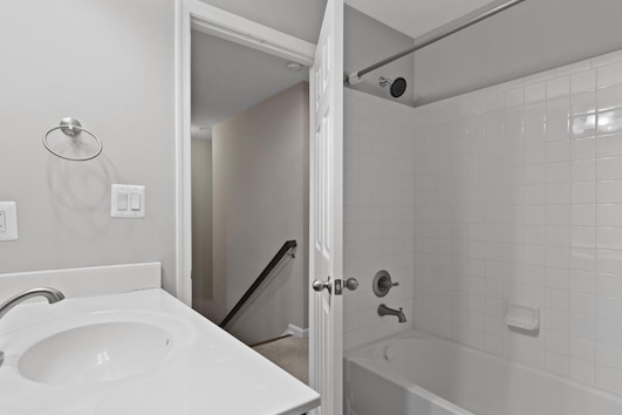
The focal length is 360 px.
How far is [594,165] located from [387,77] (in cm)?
123

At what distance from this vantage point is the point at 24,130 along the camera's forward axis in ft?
3.82

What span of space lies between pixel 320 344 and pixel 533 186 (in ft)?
4.34

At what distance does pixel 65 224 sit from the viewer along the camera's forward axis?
123 cm

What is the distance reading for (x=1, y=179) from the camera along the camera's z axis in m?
1.13

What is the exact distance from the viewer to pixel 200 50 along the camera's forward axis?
8.12 feet

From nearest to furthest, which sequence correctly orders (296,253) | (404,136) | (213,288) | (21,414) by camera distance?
(21,414), (404,136), (296,253), (213,288)

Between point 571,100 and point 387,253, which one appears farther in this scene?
point 387,253

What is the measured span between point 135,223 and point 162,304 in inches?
15.2

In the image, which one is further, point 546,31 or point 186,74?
point 546,31

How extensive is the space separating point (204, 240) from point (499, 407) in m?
4.43

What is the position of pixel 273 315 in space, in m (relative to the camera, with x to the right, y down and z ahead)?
(-0.36, 1.06, 3.53)

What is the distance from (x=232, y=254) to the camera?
4.31 m

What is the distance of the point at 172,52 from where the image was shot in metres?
1.43

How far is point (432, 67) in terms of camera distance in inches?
91.0

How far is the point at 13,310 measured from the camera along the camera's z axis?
3.43 ft

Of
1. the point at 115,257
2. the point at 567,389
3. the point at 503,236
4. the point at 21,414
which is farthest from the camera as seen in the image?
the point at 503,236

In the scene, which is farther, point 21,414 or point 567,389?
point 567,389

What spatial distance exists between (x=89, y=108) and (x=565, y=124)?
201 cm

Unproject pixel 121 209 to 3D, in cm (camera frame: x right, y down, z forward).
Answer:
(-68, 1, 131)

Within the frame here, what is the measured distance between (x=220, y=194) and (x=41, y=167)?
357 cm

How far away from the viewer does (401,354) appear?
6.87ft

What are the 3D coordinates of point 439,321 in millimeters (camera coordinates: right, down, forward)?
(805, 713, 2204)
